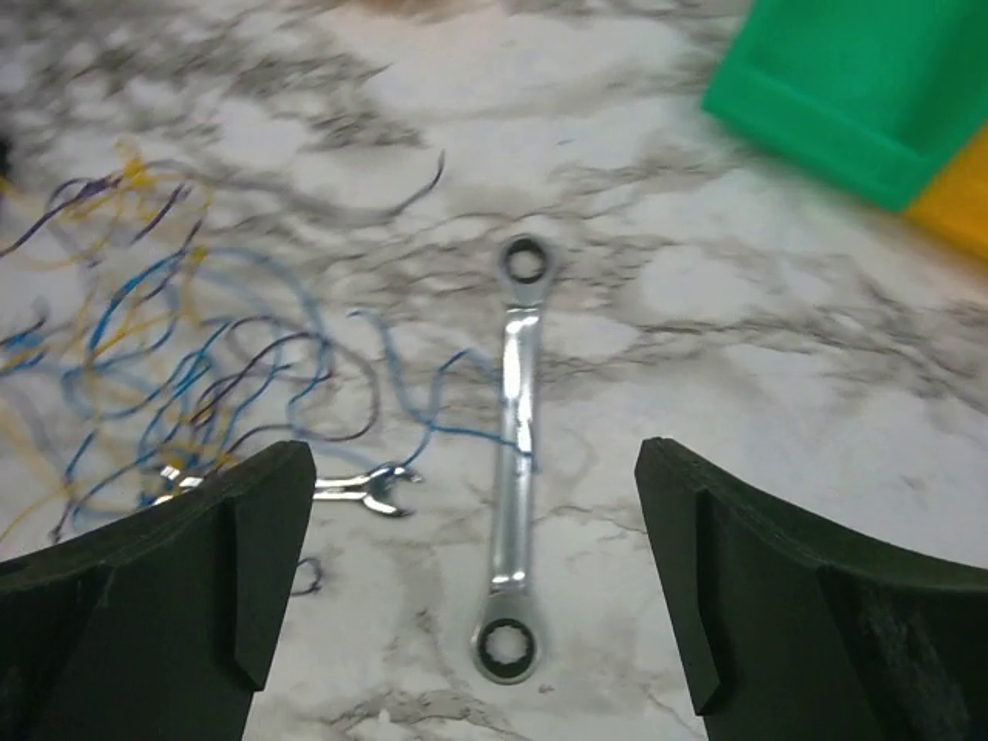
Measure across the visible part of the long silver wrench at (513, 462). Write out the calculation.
True size ≈ 23.1 cm
Edge pixels: (505, 683), (523, 236)
Size in pixels = √((523 − 505)² + (683 − 236)²) = 447 px
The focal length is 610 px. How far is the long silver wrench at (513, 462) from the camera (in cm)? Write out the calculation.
Distance from the camera = focal length × true size ÷ size in pixels = 610 × 23.1 ÷ 447 = 31.5 cm
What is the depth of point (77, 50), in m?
0.36
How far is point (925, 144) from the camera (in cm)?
30.2
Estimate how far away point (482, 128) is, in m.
0.35
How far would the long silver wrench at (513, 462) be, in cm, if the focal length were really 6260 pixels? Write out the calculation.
Distance from the camera = focal length × true size ÷ size in pixels = 6260 × 23.1 ÷ 447 = 323.5 cm
